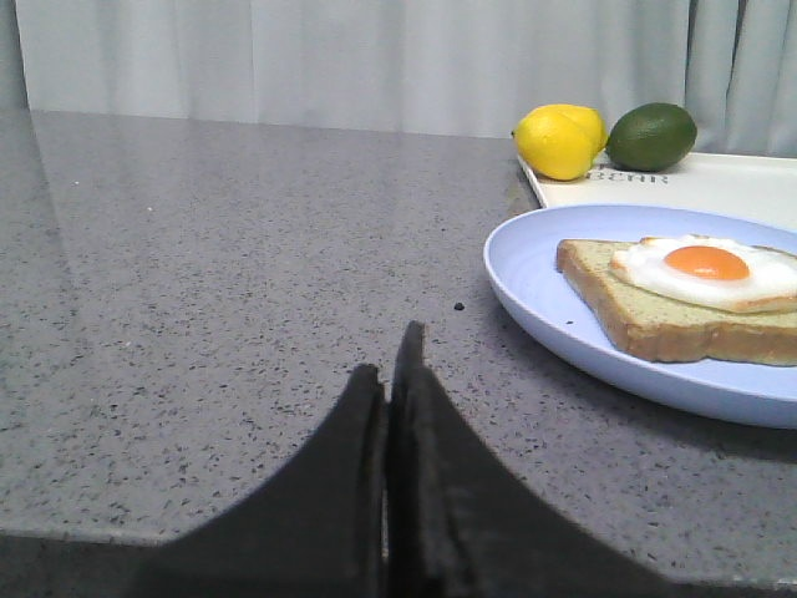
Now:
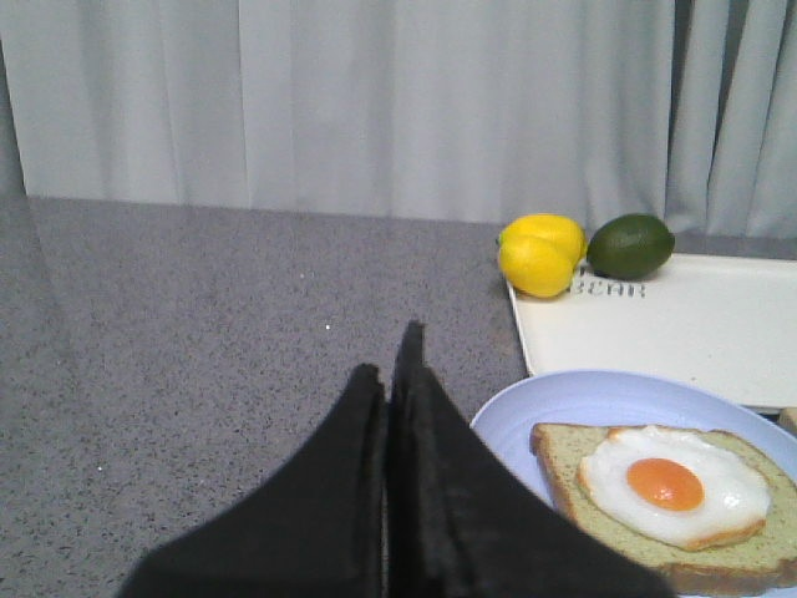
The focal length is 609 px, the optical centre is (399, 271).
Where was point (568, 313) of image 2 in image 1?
[589, 191]
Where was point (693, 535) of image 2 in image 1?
[740, 297]
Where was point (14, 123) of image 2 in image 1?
[20, 34]
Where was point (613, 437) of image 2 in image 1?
[646, 243]
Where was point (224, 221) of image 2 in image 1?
[231, 131]
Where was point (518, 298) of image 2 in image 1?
[537, 179]
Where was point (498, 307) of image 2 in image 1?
[516, 187]
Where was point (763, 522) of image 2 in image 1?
out of view
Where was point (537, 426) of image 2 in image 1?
[563, 242]
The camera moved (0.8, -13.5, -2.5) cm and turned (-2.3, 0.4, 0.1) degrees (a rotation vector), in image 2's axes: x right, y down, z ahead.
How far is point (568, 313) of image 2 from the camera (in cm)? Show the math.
Same point in image 1: (589, 191)
Lens distortion: small
Corrected for the turn = (589, 191) rotated by (2.3, -0.4, -0.1) degrees = (585, 166)
Disparity in y = 166 - 313 = -147 px
Pixels from centre = 166 - 271 = -105 px
Depth = (focal length · move down - pixels from centre · move ahead) / disparity = (609 · (-13.5) - (-105) · (-2.5)) / (-147) = (-8221.5 - 262.5) / (-147) = -8484 / (-147) = 57.7 cm
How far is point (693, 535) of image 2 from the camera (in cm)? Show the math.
Same point in image 1: (740, 297)
Lens distortion: small
Corrected for the turn = (740, 297) rotated by (2.3, -0.4, -0.1) degrees = (734, 272)
Disparity in y = 272 - 535 = -263 px
Pixels from centre = 272 - 271 = 1 px
Depth = (focal length · move down - pixels from centre · move ahead) / disparity = (609 · (-13.5) - 1 · (-2.5)) / (-263) = (-8221.5 - (-2.5)) / (-263) = -8219 / (-263) = 31.3 cm
